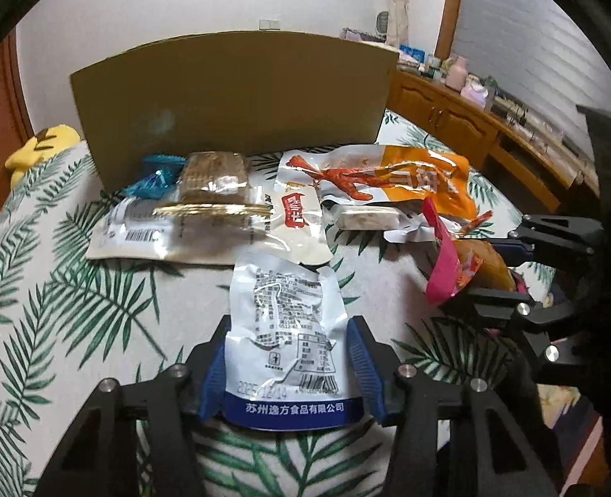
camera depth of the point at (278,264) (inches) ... 5.1
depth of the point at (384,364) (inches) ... 3.0
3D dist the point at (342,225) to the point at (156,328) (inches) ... 5.1
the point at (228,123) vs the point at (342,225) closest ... point at (342,225)
